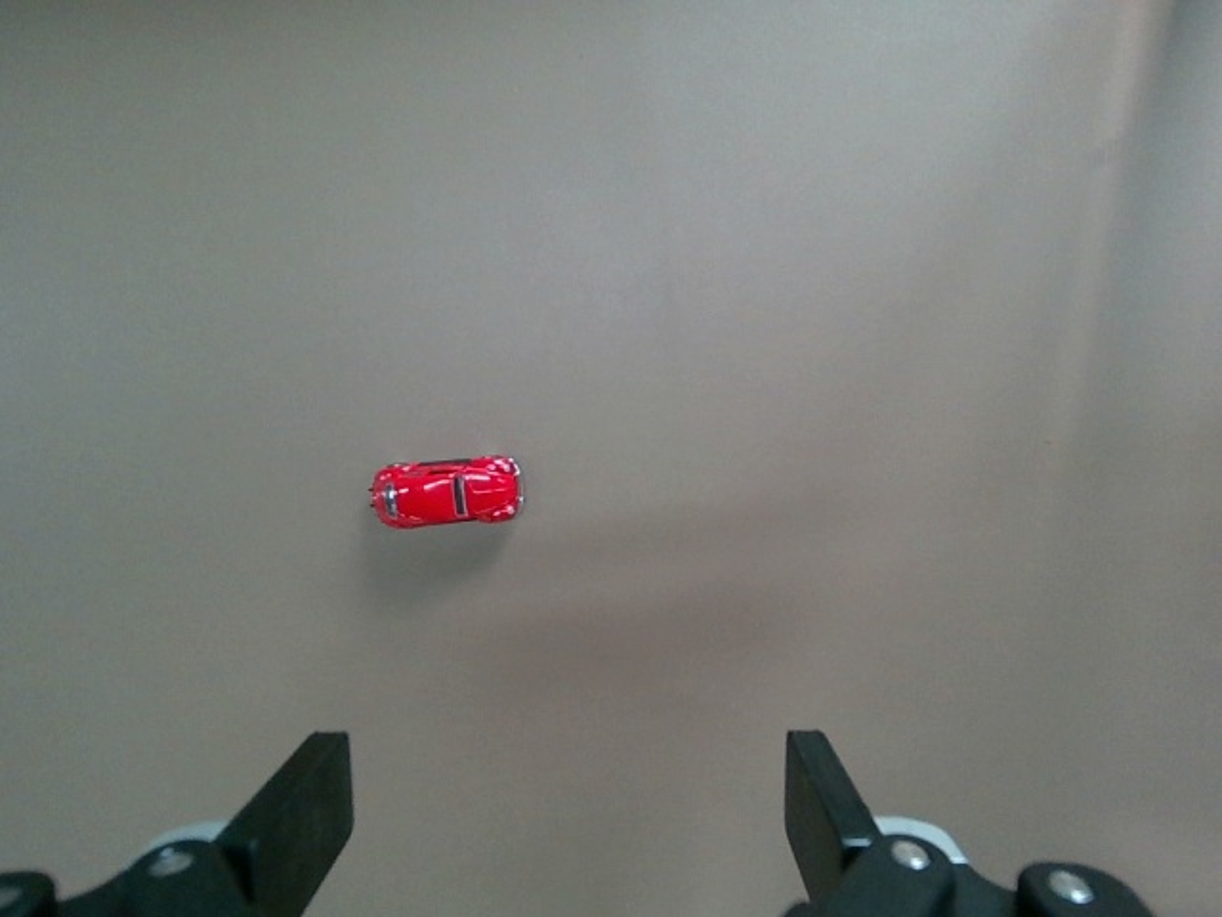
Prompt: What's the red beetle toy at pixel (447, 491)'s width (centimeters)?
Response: Probably around 4.3 centimeters.

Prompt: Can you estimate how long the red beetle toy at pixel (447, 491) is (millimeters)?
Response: 103 millimeters.

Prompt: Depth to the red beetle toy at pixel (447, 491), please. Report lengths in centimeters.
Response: The depth is 50.8 centimeters.

